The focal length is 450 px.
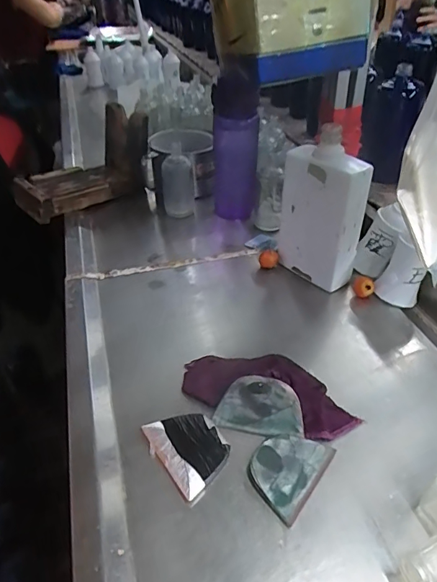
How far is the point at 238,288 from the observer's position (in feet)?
2.077

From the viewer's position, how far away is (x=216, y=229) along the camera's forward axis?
753mm

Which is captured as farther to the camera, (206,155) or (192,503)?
(206,155)

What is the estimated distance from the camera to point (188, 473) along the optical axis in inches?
15.36

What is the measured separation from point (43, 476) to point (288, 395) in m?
0.635

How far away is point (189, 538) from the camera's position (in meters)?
0.355

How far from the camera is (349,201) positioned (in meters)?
0.533

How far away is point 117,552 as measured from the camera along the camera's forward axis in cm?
34.5

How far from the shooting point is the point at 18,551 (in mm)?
761

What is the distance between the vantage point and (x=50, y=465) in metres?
0.871

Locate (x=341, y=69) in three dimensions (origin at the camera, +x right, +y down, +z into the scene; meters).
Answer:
(0.147, -0.265, 0.533)

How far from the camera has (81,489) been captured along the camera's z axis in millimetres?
383

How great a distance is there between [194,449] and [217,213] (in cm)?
49.7

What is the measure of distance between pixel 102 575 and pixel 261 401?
0.645 feet

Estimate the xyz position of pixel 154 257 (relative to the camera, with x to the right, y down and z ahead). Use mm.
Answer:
(-96, -51, 675)

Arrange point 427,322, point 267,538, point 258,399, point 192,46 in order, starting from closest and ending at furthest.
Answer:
point 267,538 → point 258,399 → point 427,322 → point 192,46

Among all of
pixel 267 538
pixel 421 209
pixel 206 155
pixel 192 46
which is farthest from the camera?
pixel 192 46

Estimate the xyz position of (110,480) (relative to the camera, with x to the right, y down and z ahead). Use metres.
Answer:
(-0.096, 0.167, 0.394)

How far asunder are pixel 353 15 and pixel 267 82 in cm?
11.4

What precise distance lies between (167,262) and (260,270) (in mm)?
138

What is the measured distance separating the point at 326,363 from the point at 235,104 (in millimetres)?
408
